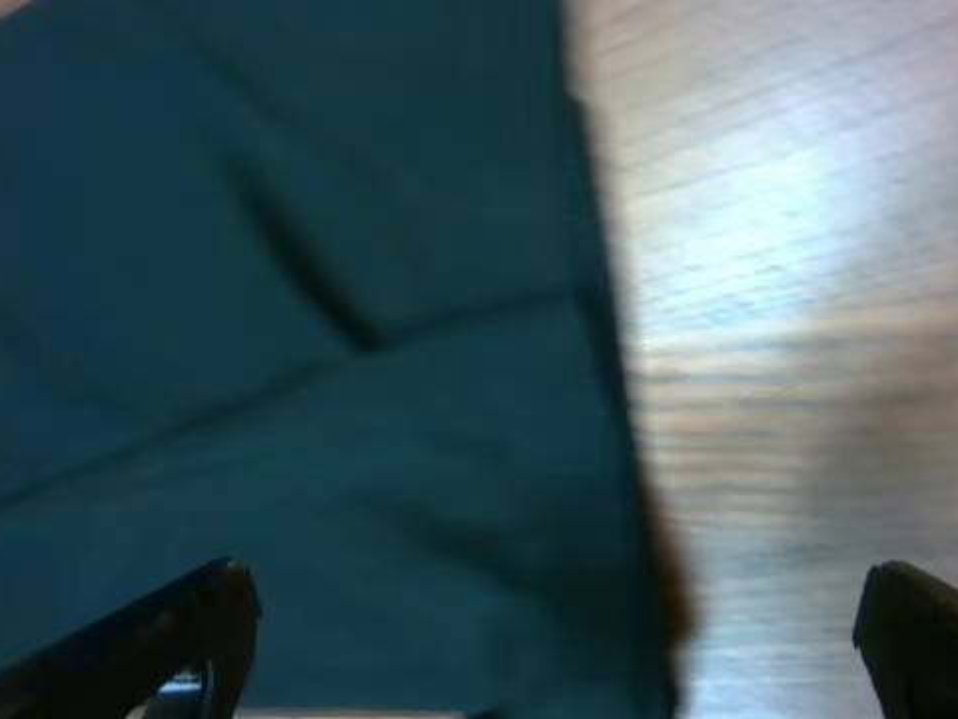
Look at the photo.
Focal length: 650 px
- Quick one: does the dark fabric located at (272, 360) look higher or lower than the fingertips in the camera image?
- higher
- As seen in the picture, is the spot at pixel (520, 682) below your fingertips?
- yes
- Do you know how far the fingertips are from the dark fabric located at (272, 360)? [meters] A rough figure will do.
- 0.22 meters
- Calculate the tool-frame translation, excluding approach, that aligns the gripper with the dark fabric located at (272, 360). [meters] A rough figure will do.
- 0.12 meters left, then 0.04 meters down
